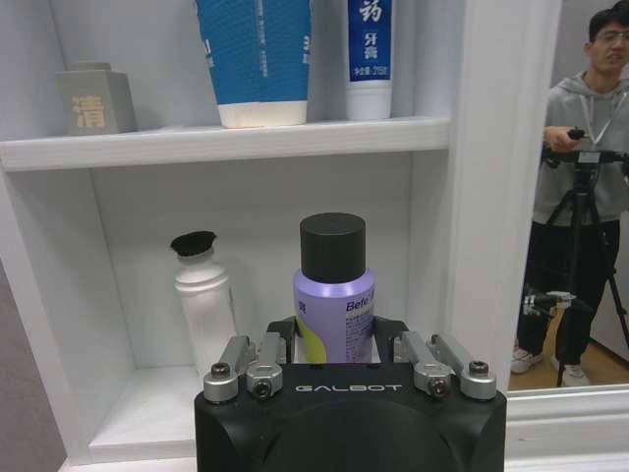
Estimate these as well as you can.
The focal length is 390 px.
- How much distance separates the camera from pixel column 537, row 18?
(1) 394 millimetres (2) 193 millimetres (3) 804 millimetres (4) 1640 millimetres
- 2
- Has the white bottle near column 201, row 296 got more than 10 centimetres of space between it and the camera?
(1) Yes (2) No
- 1
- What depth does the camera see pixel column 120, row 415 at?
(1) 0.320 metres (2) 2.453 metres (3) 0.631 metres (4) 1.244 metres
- 1
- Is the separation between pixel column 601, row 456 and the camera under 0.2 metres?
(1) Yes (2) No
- 2
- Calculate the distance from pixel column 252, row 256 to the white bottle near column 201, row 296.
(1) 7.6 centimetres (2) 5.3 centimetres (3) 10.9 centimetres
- 1
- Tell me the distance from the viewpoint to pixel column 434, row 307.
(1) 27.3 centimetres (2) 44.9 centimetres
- 1
